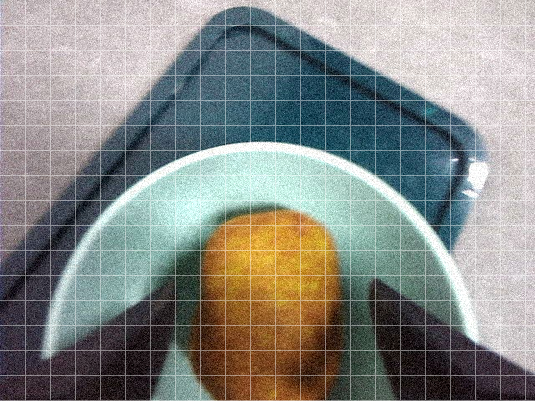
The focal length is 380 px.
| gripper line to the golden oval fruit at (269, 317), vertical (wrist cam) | 0.5 cm down |
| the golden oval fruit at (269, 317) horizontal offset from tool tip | 0.2 cm to the left |
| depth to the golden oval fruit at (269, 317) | 11.9 cm |
